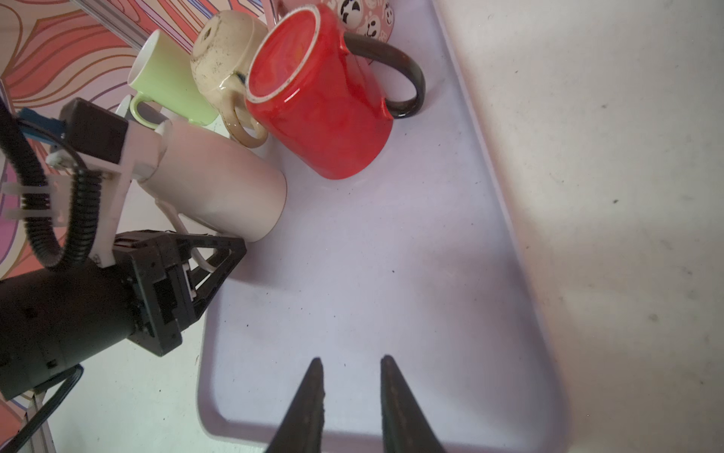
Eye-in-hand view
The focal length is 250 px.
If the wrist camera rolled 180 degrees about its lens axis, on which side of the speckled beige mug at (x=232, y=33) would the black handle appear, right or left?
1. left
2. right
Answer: 1.
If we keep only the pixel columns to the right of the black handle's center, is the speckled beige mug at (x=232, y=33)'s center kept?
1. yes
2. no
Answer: 2.
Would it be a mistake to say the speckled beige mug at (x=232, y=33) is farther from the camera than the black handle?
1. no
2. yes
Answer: 1.
